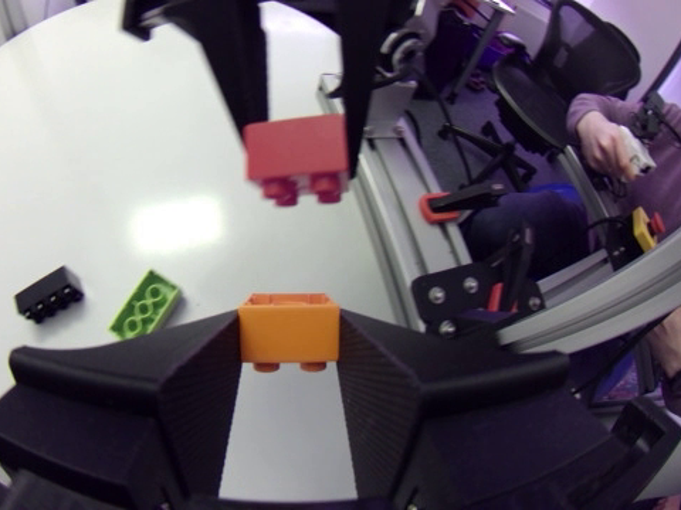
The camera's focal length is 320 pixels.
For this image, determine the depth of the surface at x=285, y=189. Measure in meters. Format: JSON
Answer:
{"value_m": 0.099}
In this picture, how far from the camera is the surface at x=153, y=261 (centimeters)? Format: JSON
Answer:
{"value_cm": 24.7}
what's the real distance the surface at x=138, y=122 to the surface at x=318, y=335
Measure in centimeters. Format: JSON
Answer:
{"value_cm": 35.1}
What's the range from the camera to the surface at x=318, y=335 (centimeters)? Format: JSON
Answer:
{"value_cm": 10.3}
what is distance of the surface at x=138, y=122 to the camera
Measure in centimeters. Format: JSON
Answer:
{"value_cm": 30.0}
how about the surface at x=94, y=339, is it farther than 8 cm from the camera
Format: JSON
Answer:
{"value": true}
